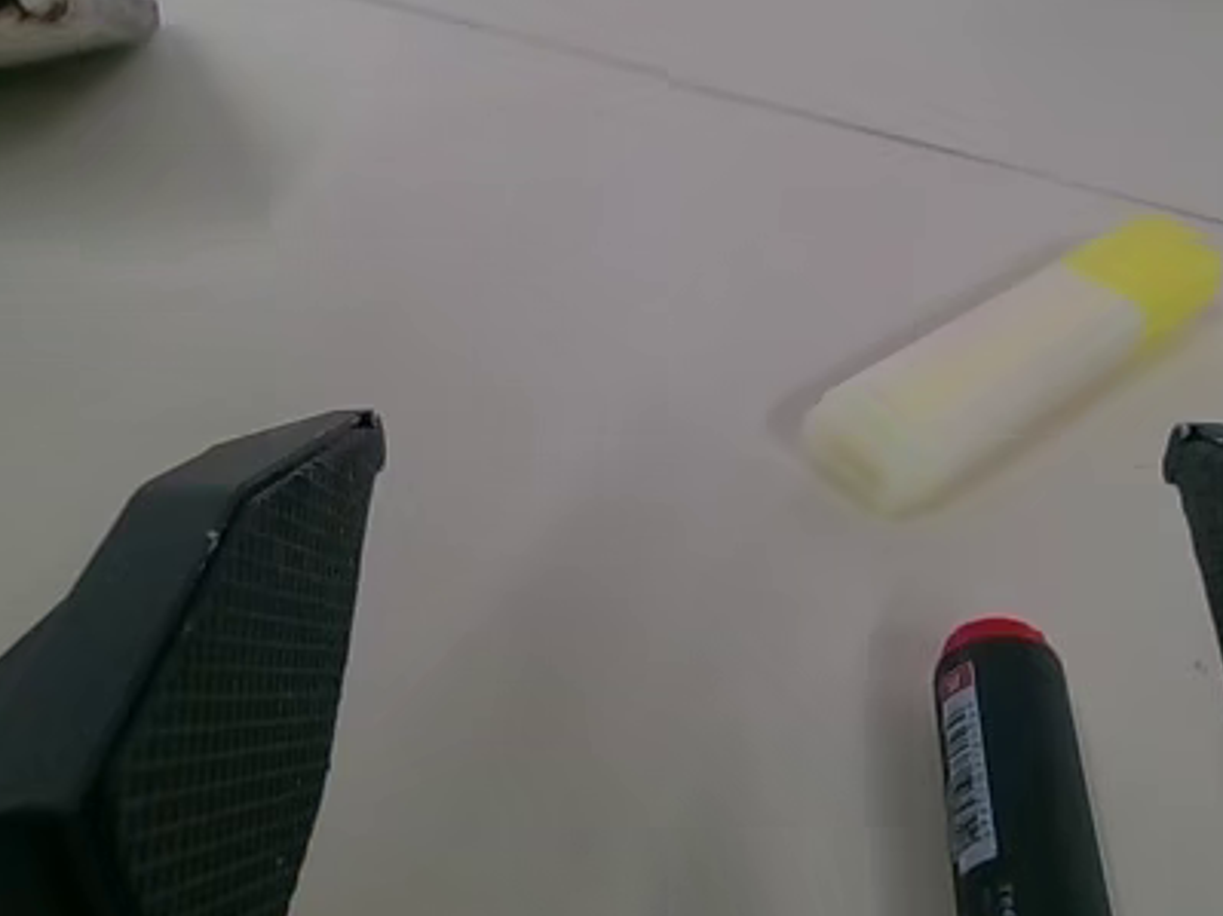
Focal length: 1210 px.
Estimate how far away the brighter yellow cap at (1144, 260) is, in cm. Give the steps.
True size: about 2.5 cm
Endpoints: (1112, 230), (1199, 311)
Size in the image = sqrt((1199 - 1112)^2 + (311 - 230)^2) = 119 px
Distance from the camera = focal length * true size / size in the image = 1210 * 2.5 / 119 = 25.4 cm
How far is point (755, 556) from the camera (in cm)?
18.5
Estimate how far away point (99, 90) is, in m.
0.28
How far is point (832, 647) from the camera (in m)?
0.17
